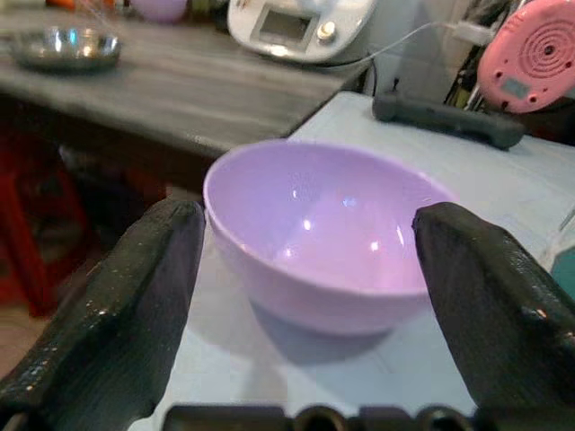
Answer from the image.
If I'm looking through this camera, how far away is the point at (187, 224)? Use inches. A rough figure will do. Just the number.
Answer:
3
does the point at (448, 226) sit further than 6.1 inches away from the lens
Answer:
no
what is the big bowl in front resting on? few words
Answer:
on a white tabletop
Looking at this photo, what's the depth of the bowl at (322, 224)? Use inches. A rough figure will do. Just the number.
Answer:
10
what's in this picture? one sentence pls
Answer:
A glossy lavender bowl sits on a white surface between two dark gripper fingers, with a grey tabletop, a white appliance and a round pink device behind it.
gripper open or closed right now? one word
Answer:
Open
